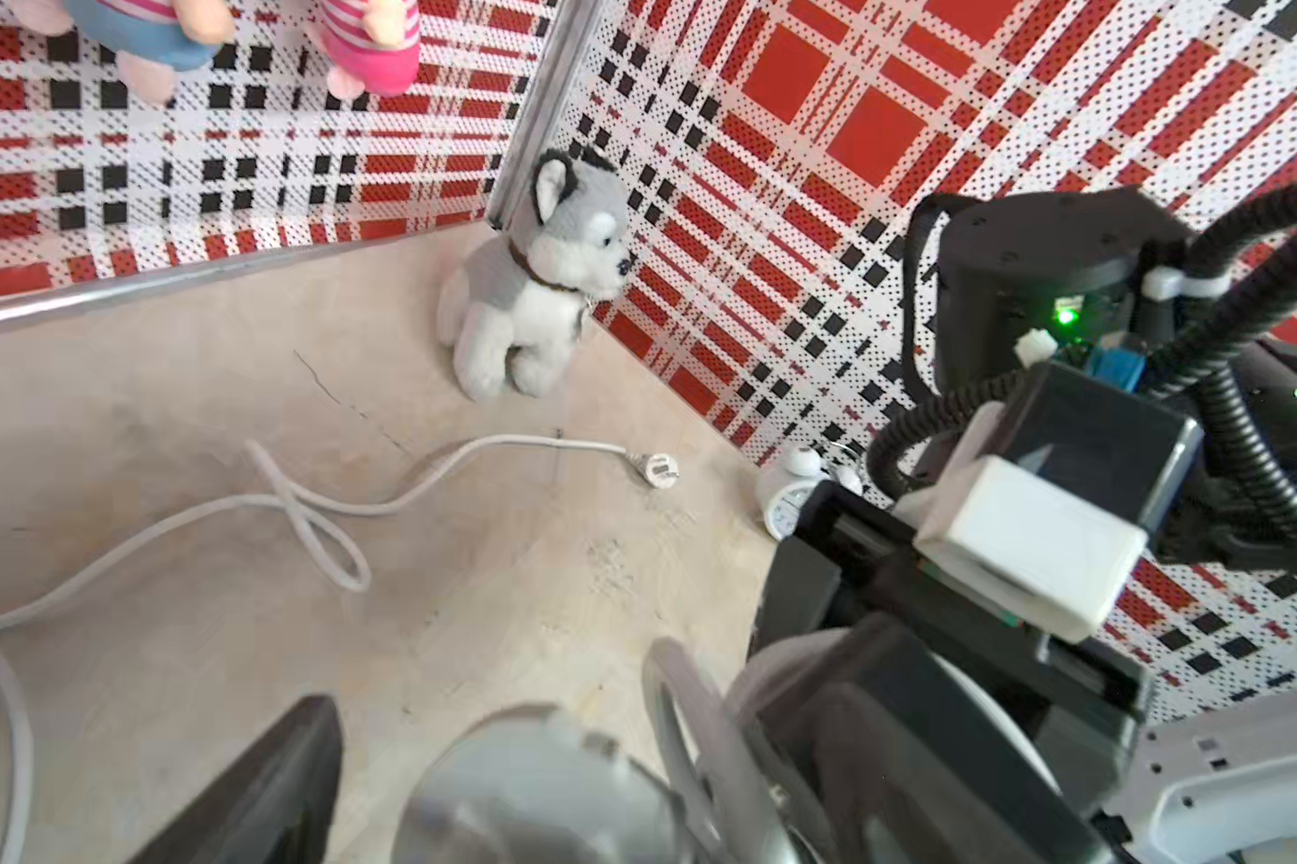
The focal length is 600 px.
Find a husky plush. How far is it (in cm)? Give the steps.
Pixel: (524, 290)
Endpoints: (461, 386), (618, 177)
Size in pixels = √((618 - 461)² + (386 - 177)²) = 261 px
Actual size ≈ 23.6 cm
Depth = focal length · actual size / size in pixels = 600 · 23.6 / 261 = 54.3 cm
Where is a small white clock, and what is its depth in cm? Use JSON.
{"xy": [792, 476], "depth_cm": 60.9}
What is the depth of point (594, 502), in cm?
57.5
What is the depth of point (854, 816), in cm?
9.0
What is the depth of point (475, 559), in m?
0.48
